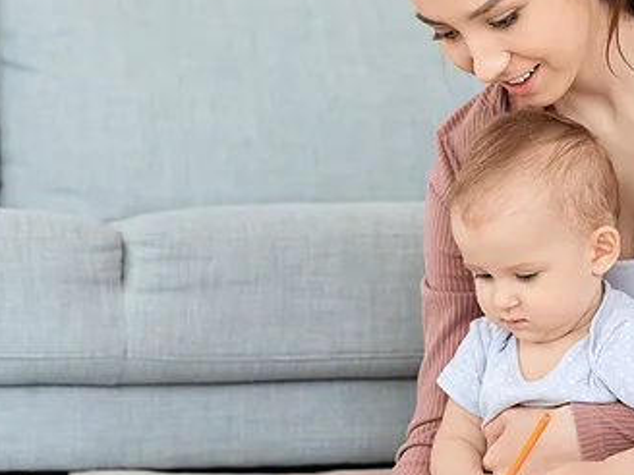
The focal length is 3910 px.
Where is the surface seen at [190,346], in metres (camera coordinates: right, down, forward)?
(-0.14, 0.12, 4.24)

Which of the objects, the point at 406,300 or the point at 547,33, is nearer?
the point at 547,33

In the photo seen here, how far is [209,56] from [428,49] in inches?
13.3

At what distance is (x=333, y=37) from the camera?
17.8ft

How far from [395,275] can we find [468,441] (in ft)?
2.94

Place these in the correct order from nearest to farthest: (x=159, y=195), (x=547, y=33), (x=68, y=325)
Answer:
(x=547, y=33)
(x=68, y=325)
(x=159, y=195)

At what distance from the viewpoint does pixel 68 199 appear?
514 centimetres

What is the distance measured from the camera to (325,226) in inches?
173

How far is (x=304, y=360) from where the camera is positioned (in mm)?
4315

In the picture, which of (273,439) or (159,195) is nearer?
(273,439)

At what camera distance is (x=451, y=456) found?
11.4ft

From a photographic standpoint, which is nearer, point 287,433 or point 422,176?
point 287,433

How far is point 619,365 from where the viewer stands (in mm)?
3356

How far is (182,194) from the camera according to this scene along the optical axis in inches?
203

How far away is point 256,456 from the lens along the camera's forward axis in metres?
4.32

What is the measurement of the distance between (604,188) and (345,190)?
1864 millimetres

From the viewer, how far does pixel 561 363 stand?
3420 mm

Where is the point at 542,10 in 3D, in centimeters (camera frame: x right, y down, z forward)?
(19, -19, 331)

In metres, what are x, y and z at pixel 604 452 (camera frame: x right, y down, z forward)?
(0.25, 0.19, 3.36)

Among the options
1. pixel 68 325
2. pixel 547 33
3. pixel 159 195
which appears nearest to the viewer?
pixel 547 33

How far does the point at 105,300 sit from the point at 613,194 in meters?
0.95

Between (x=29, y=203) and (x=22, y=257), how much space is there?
0.97 m

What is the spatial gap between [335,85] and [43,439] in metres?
1.27
